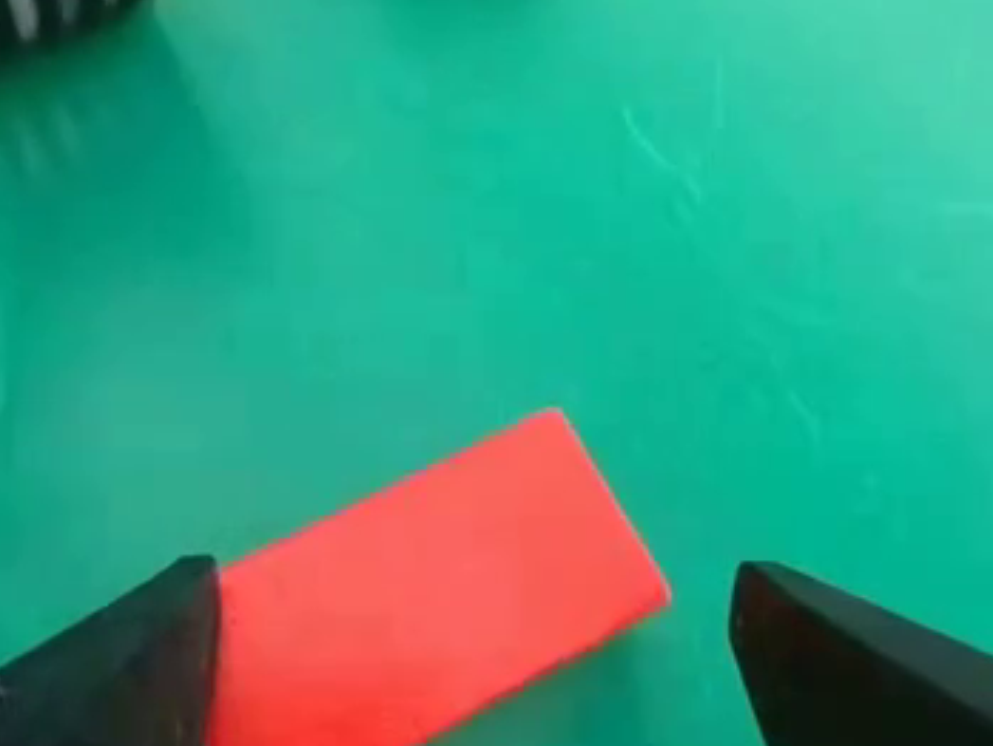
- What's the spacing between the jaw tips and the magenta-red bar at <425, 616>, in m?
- 0.006 m
